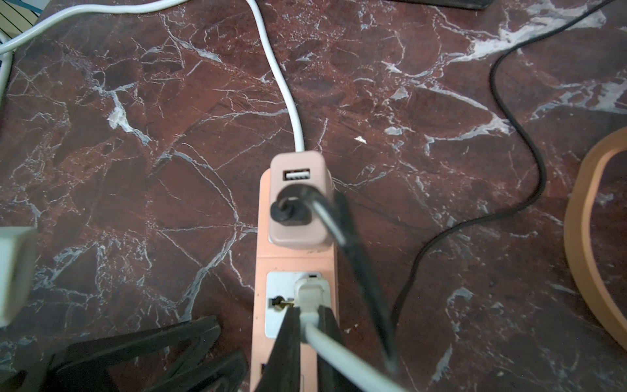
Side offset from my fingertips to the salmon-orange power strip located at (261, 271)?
3.0 centimetres to the left

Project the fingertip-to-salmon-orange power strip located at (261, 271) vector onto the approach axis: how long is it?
About 3.9 centimetres

